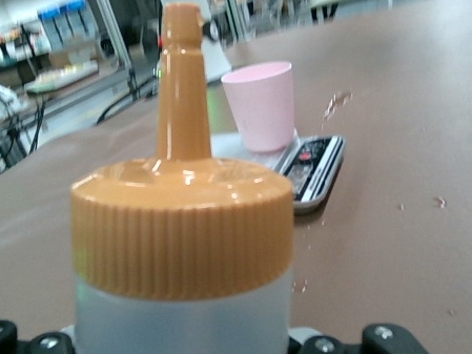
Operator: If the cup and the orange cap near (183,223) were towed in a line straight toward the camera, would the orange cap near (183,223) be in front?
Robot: yes
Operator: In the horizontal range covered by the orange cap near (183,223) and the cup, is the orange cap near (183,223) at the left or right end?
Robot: left
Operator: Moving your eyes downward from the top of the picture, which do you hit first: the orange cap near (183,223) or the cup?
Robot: the cup
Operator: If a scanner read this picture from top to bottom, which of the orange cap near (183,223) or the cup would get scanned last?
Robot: the orange cap
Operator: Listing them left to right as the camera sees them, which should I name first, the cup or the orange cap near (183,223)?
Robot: the orange cap
